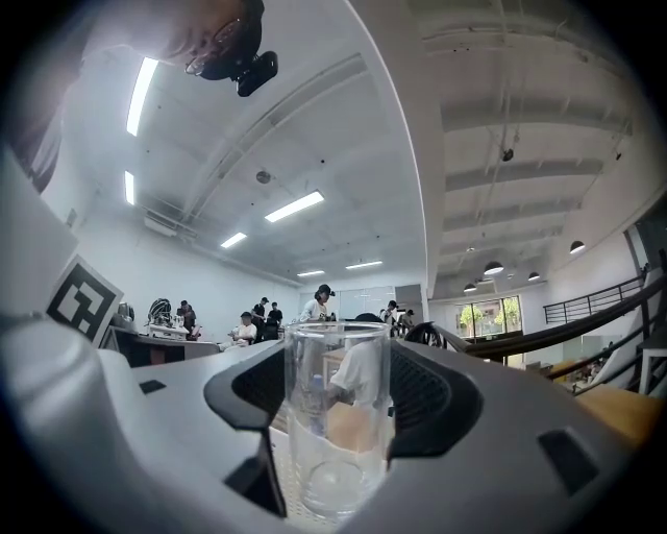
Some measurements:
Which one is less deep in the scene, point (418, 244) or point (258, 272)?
point (418, 244)
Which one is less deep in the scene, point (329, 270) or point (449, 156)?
point (449, 156)
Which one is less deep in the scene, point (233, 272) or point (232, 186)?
point (232, 186)
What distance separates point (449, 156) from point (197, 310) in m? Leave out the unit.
6.97
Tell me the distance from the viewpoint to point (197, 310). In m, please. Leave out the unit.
3.60
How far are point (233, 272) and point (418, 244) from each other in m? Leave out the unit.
6.38
